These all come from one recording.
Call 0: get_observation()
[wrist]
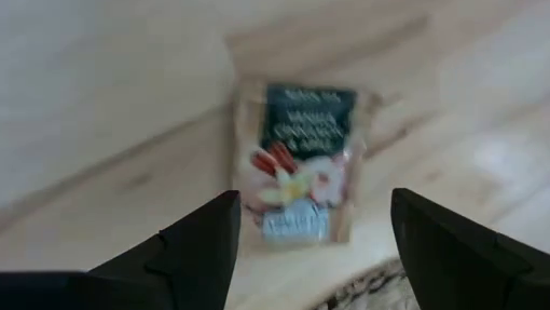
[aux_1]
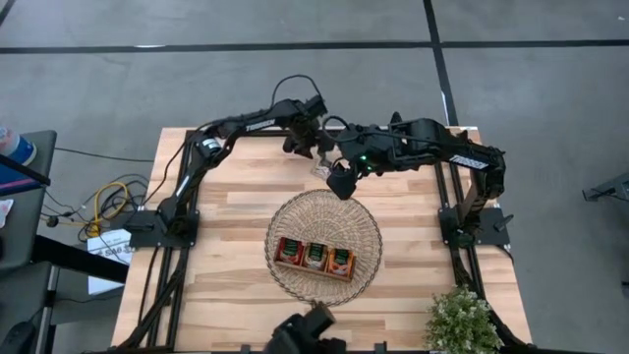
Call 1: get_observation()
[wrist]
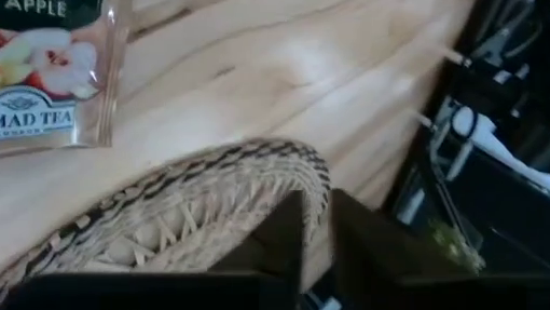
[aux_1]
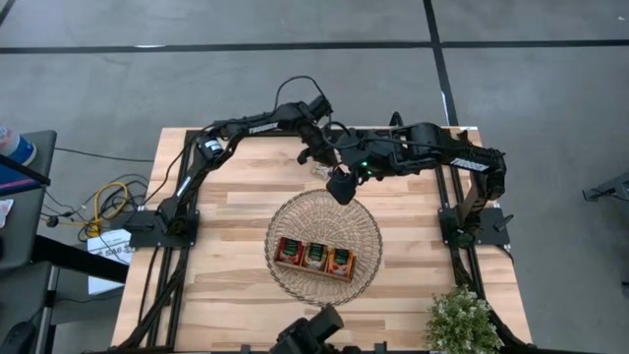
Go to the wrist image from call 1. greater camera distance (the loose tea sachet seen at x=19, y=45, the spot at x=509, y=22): The spot at x=509, y=22.
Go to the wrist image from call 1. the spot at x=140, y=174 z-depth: 16.6 centimeters.
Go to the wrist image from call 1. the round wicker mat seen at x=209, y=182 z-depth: 20.4 centimeters.
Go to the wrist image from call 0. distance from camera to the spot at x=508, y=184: 21.0 centimeters.
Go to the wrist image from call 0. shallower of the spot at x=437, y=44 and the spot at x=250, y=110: The spot at x=250, y=110.
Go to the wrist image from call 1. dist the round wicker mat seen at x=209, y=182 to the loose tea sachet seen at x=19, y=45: 11.9 centimeters.
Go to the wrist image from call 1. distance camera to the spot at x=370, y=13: 22.4 centimeters.
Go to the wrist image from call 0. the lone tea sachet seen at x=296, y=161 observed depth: 14.4 centimeters.
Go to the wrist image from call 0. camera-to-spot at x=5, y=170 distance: 10.8 centimeters.
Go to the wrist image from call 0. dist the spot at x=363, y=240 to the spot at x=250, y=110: 9.4 centimeters.
